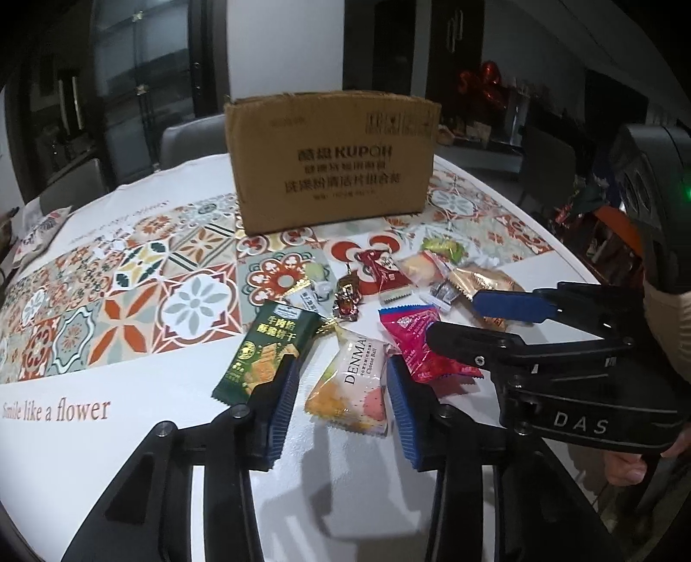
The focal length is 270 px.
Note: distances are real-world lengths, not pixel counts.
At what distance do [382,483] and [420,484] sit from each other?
0.025 metres

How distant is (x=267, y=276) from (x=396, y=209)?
0.182 m

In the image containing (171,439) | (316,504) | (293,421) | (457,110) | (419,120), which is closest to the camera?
(171,439)

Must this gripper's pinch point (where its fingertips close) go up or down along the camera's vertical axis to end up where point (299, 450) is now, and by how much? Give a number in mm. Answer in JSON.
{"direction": "down", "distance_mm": 63}

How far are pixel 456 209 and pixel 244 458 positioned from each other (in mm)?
399

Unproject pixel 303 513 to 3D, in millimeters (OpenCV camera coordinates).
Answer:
(-23, 129, 116)

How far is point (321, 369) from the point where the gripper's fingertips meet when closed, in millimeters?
59

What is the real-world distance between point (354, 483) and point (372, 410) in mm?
49

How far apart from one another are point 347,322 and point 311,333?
1.45 inches

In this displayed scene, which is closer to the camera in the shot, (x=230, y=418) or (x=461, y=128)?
(x=230, y=418)

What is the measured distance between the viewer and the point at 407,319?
184 mm

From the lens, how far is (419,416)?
0.078 m

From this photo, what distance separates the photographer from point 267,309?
0.197 m

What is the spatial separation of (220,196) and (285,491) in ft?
1.352

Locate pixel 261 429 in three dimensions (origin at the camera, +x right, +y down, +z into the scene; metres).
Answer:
(-0.026, 0.043, 0.074)

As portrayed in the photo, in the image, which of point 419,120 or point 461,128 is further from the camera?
point 461,128

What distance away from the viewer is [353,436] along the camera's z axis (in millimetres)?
151

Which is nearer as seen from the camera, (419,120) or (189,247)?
(419,120)

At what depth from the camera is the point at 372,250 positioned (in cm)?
24.8

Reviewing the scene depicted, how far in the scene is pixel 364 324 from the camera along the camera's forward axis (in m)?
0.213

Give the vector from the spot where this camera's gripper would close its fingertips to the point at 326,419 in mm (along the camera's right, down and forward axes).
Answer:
(-10, 47, 29)

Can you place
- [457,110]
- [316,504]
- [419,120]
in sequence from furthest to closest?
[457,110], [419,120], [316,504]

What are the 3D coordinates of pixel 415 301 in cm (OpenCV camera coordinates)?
(6.5, 0.7, 23.1)

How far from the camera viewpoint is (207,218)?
33.0 centimetres

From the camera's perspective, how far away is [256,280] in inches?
9.65

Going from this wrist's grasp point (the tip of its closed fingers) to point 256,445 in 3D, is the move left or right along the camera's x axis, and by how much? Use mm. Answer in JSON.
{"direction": "left", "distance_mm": 26}

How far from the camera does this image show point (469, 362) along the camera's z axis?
105mm
